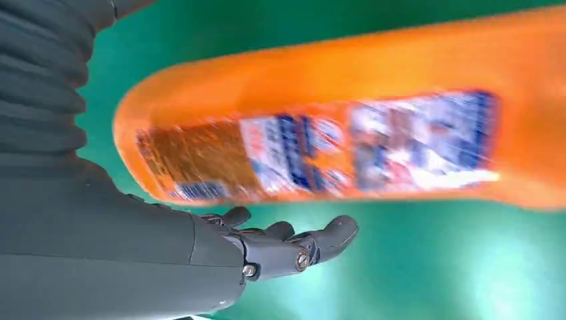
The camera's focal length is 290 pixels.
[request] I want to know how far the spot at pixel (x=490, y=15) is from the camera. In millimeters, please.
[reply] 123 mm.
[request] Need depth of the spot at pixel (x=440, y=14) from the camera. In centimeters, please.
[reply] 12.8 cm.
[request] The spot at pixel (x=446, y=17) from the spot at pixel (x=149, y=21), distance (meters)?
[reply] 0.159 m.
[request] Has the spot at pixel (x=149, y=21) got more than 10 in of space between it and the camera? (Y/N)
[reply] N.
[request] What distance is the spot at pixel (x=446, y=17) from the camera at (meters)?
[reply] 0.128 m.
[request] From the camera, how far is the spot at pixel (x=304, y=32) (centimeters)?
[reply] 15.0 cm.
